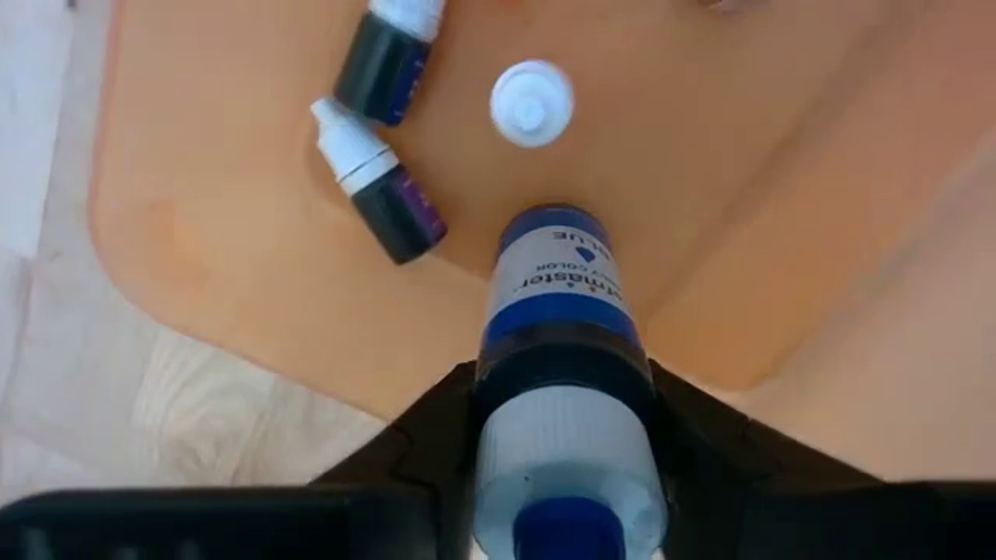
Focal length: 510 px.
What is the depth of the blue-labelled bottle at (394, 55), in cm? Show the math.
Physical size ≈ 1.8 cm
Opposite edges: (354, 40), (424, 66)
Apparent size = √((424 − 354)² + (66 − 40)²) = 75 px
Depth = focal length × physical size / apparent size = 510 × 1.8 / 75 = 12.2 cm
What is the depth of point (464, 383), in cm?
9.2
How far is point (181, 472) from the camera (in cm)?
22.3
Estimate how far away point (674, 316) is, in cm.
16.3
